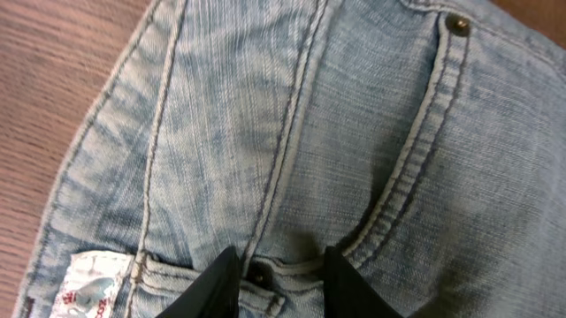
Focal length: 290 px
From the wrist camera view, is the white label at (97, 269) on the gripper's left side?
yes
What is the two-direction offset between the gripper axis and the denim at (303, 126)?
right by 0.9 centimetres; up by 3.6 centimetres
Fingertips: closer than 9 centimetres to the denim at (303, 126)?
yes
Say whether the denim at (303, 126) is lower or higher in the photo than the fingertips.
higher
